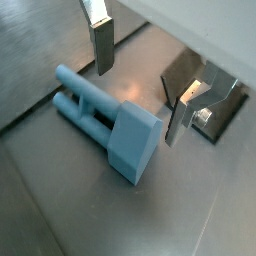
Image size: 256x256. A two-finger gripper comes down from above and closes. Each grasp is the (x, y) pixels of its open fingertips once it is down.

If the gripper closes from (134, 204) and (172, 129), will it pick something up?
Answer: No

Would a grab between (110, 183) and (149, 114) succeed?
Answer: Yes

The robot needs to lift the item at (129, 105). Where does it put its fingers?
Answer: [[113, 119], [159, 155]]

